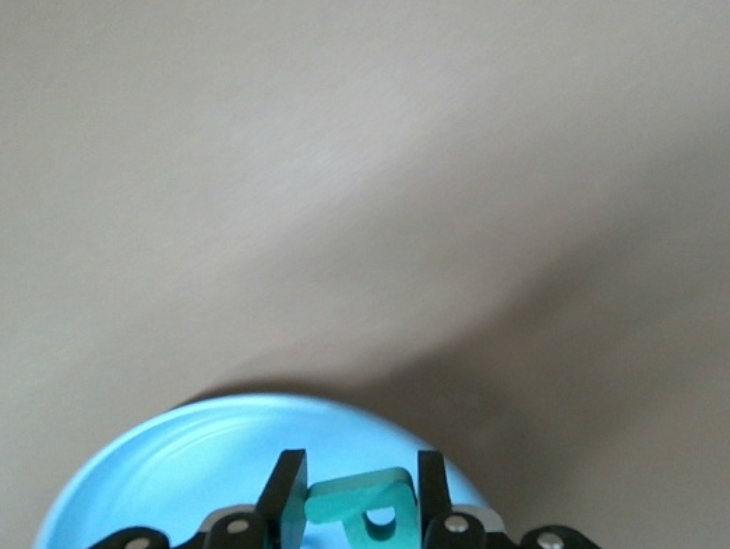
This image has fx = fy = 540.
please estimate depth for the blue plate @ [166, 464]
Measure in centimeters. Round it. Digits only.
22
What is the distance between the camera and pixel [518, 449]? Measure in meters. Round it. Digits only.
0.22
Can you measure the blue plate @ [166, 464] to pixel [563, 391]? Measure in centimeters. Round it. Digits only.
17
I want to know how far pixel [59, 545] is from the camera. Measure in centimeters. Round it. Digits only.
22
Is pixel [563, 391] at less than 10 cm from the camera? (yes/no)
No
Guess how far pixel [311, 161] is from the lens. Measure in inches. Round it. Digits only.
8
